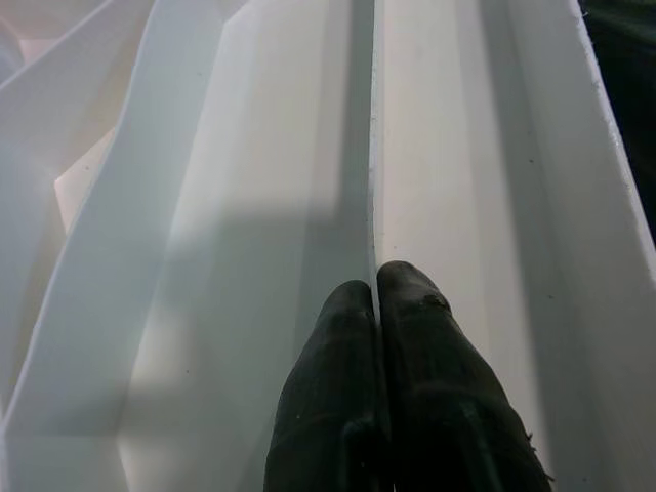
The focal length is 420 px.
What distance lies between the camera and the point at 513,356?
10.6cm

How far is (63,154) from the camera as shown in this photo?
0.186m

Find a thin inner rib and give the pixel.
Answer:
(371, 155)

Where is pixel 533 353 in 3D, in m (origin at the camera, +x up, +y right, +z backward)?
(-0.027, 0.052, -0.106)

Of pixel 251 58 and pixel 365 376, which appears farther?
pixel 251 58

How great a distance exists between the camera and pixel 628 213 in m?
0.086

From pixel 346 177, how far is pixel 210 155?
6.4 centimetres

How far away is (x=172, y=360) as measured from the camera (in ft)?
0.438

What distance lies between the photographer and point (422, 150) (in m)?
0.141

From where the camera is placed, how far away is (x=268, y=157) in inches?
6.46

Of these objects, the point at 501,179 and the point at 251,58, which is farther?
the point at 251,58

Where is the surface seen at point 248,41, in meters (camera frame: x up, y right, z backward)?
(0.099, -0.040, -0.200)

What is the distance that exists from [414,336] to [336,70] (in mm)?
141

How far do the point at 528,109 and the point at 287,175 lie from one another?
88mm

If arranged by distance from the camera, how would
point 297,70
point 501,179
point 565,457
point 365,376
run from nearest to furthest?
point 365,376, point 565,457, point 501,179, point 297,70

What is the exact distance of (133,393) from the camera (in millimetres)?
130

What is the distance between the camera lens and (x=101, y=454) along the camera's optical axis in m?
0.118

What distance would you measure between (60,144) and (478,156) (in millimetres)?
176
